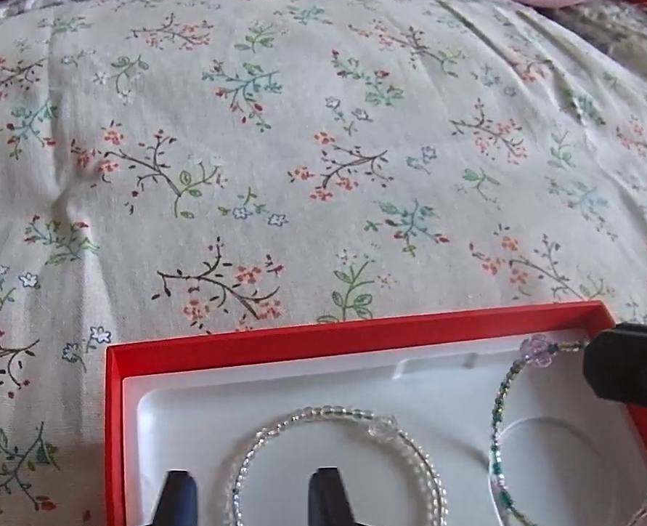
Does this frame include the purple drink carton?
No.
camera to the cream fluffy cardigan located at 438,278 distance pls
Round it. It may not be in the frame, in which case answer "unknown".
unknown
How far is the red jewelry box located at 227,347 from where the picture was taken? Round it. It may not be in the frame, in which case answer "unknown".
About 15 cm.
